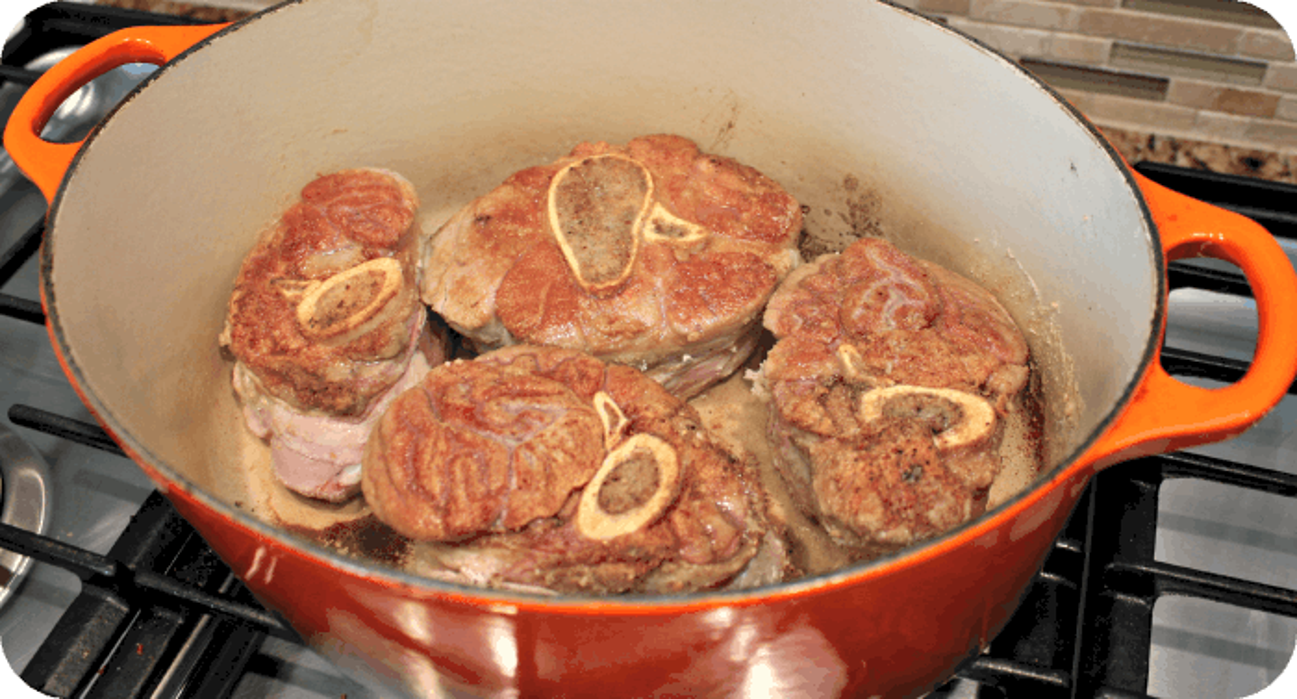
how long is the meat with bone ring @ (567, 479)
Use millimeters.
=> 110
